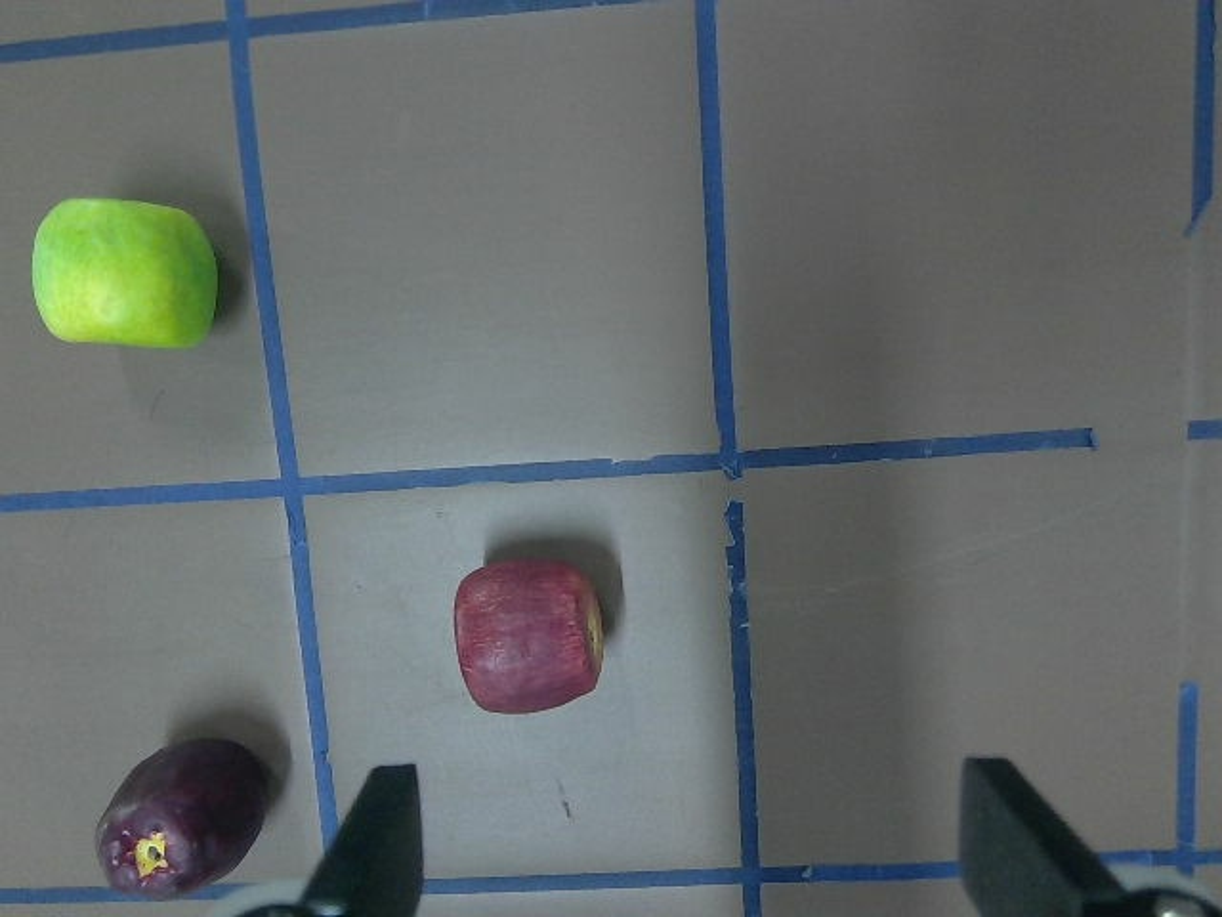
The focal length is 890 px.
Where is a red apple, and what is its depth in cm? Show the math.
Location: (529, 637)
Edges: (527, 558), (527, 713)
Span in pixels = 713 − 558 = 155 px
Physical span ≈ 7.6 cm
Distance = focal length × physical span / span in pixels = 890 × 7.6 / 155 = 43.6 cm
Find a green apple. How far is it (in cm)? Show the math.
Location: (125, 274)
Edges: (121, 344), (131, 201)
Span in pixels = √((131 − 121)² + (344 − 201)²) = 143 px
Physical span ≈ 6.8 cm
Distance = focal length × physical span / span in pixels = 890 × 6.8 / 143 = 42.3 cm
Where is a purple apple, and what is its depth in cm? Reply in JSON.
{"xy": [182, 820], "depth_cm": 44.0}
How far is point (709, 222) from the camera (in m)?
0.459
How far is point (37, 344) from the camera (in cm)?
48.6
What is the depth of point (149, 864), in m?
0.436
